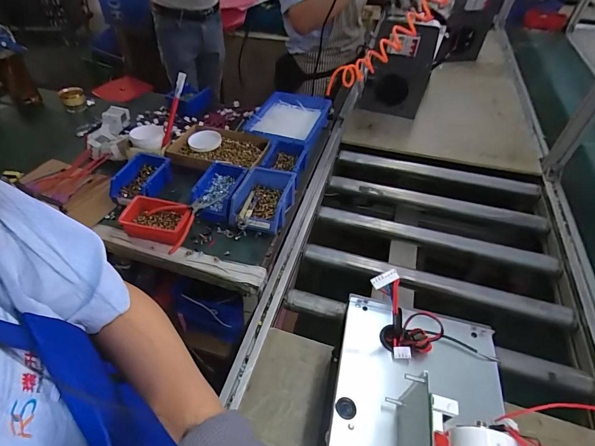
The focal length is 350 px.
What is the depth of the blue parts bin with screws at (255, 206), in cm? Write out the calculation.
Opposite edges: (268, 168), (256, 231)
True size ≈ 15.8 cm
Apparent size = √((268 − 256)² + (231 − 168)²) = 64 px
Depth = focal length × true size / apparent size = 350 × 15.8 / 64 = 86.4 cm
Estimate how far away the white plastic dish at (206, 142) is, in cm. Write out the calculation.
Opposite edges: (187, 144), (222, 138)
True size ≈ 10.6 cm
Apparent size = √((222 − 187)² + (144 − 138)²) = 36 px
Depth = focal length × true size / apparent size = 350 × 10.6 / 36 = 103.1 cm
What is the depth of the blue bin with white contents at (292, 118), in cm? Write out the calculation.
Opposite edges: (255, 111), (325, 125)
True size ≈ 23.3 cm
Apparent size = √((325 − 255)² + (125 − 111)²) = 71 px
Depth = focal length × true size / apparent size = 350 × 23.3 / 71 = 114.9 cm
